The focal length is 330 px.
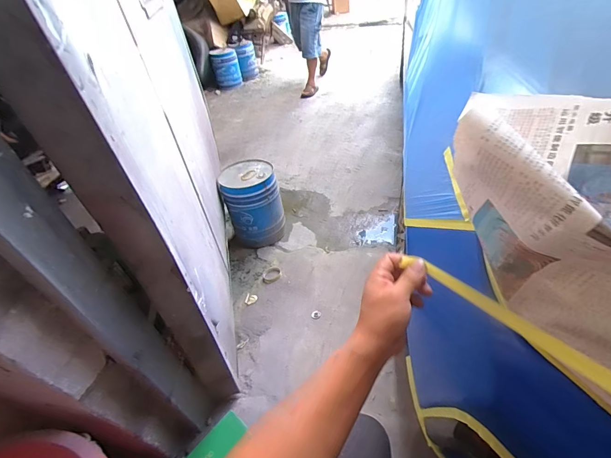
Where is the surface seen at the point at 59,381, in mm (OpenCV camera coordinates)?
(-382, 239, 526)

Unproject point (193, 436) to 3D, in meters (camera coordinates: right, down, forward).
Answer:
(-0.298, 0.554, 0.879)

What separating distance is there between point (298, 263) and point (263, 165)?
512 millimetres

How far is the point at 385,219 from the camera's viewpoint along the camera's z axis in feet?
5.762

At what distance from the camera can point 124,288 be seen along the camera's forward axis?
23.05 inches

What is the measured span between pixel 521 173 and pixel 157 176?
60.6cm

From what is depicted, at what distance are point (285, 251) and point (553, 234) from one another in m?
1.451

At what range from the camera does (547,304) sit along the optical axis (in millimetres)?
320

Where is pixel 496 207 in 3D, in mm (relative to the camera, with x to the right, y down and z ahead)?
(176, -19, 299)

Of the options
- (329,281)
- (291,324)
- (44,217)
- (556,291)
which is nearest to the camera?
(556,291)

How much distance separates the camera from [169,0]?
4.507 feet

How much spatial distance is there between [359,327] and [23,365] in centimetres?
48.0

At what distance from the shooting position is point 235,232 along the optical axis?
5.837 ft

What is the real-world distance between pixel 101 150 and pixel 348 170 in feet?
6.101

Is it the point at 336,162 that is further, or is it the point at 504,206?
the point at 336,162

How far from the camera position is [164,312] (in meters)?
0.673

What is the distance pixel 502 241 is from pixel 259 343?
101.3cm

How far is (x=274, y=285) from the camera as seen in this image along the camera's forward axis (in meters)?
1.460

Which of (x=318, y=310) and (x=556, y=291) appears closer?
(x=556, y=291)

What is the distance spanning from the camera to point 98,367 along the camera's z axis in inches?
23.34

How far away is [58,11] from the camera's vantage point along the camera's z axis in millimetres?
439

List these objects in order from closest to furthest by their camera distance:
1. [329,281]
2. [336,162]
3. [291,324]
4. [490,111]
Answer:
[490,111], [291,324], [329,281], [336,162]

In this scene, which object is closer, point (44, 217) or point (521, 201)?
point (521, 201)
